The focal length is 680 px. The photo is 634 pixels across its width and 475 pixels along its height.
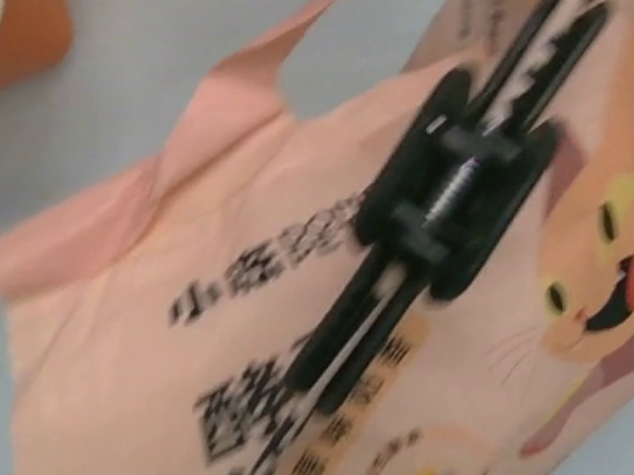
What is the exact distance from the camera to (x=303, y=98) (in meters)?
0.31

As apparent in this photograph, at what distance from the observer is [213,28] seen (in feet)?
1.03

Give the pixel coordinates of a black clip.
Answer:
(453, 182)

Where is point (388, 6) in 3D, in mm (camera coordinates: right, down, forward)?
(30, -96, 289)

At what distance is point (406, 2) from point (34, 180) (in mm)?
214

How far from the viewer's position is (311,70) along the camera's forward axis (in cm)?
30.5

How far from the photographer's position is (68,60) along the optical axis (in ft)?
1.12

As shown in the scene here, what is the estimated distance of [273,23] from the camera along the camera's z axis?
0.30 metres

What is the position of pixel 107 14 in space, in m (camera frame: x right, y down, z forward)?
(-0.100, -0.106, 0.328)

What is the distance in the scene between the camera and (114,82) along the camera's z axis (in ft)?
1.10

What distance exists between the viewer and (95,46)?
1.098 ft

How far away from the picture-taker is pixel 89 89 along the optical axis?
1.120 feet
